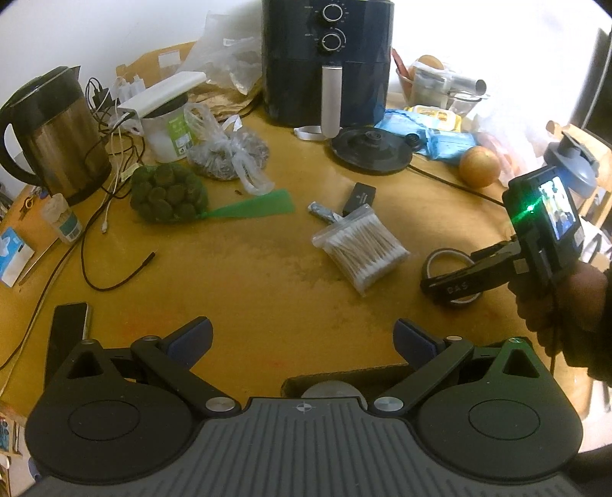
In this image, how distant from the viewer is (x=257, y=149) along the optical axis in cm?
46.0

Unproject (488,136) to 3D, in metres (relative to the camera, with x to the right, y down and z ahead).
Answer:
(0.366, -0.234, 0.438)

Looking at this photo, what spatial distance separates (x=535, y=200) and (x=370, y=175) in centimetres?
29.1

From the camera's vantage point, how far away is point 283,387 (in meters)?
0.188

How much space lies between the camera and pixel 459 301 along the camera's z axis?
11.78 inches

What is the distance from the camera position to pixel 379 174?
442mm

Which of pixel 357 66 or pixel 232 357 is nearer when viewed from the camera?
pixel 232 357

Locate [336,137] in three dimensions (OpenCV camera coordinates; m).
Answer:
(0.060, -0.210, 0.478)

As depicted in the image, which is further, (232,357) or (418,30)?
(418,30)

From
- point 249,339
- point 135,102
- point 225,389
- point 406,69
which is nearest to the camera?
point 225,389

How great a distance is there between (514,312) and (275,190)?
38.1 cm

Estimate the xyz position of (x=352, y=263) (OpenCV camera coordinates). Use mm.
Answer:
(56, 9, 317)

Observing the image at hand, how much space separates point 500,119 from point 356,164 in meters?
0.301

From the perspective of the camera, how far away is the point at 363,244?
0.327m

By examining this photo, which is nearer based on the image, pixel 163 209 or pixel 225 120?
pixel 163 209

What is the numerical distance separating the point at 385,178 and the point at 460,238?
155 mm

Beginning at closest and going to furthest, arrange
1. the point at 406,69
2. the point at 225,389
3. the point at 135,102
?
the point at 225,389, the point at 135,102, the point at 406,69

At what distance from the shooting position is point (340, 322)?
0.296 m

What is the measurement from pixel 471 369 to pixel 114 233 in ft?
1.523

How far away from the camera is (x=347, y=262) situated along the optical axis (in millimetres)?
319

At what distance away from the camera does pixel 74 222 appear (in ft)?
1.141

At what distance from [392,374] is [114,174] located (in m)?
0.576

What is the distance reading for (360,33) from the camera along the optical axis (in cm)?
36.0
